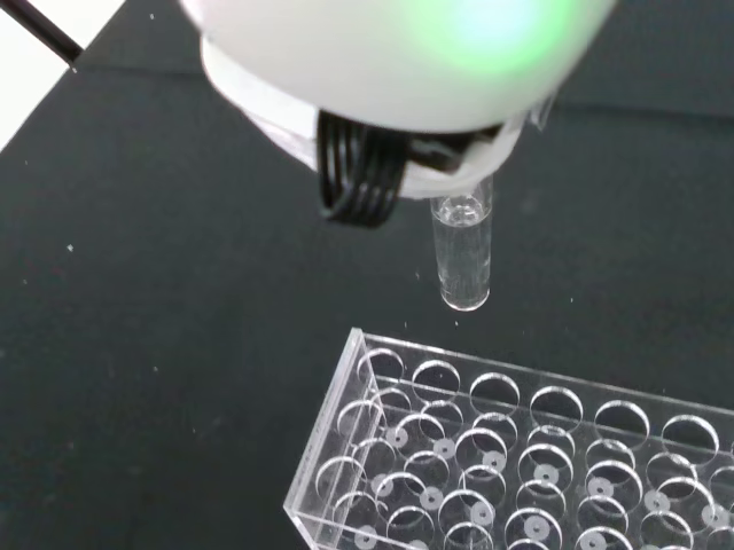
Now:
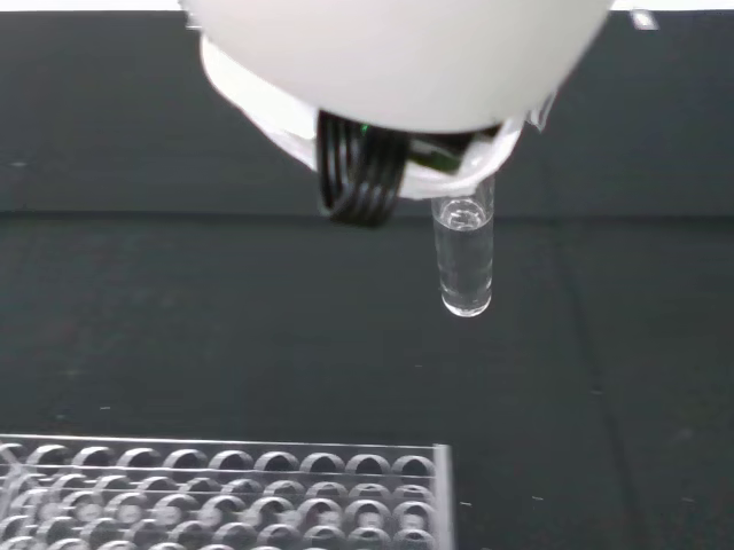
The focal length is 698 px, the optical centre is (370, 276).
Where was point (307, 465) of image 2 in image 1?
out of view
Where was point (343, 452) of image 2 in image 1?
out of view
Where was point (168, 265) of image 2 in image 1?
[529, 164]
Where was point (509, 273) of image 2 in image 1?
out of view
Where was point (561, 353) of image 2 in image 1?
out of view
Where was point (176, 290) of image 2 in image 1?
[541, 195]
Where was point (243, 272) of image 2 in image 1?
[628, 182]
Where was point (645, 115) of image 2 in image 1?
out of view
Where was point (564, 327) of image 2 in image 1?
out of view
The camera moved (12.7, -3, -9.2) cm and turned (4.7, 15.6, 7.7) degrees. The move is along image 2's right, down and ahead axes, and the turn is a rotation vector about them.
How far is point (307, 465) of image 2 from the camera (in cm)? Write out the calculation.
Same point in image 1: out of view, so can't triangulate
Depth ≈ 43.1 cm
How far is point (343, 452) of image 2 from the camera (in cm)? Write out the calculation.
Same point in image 1: out of view, so can't triangulate
Depth ≈ 43.7 cm
